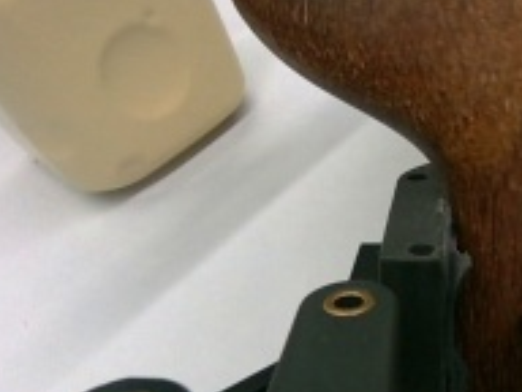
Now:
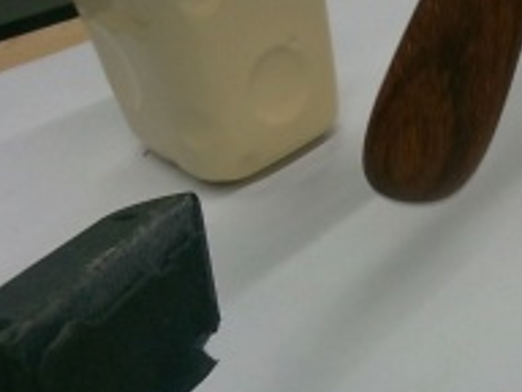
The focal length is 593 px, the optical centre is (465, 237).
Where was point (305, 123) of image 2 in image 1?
[198, 109]
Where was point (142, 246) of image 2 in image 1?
on the gripper
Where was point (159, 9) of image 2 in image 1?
out of view
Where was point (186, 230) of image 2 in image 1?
on the gripper
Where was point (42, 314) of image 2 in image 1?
on the gripper
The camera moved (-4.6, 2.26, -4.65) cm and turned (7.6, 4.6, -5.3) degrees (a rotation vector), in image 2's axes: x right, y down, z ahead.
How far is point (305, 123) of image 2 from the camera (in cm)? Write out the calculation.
Match in image 1: (198, 109)
Lens distortion: small
With the camera's turn undone = (198, 109) rotated by (-7.6, -4.6, 5.3) degrees = (155, 159)
Shift in x = 155 - 305 = -150 px
Pixels from centre = 155 - 465 = -310 px
Depth = (focal length × move right - pixels from centre × move ahead) / shift = (593 × (-4.6) - (-310) × (-4.65)) / (-150) = (-2727.8 - 1441.5) / (-150) = -4169.3 / (-150) = 27.8 cm
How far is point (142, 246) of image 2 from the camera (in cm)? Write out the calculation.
Match in image 1: it moves with the camera, so can't triangulate
Depth ≈ 6.7 cm
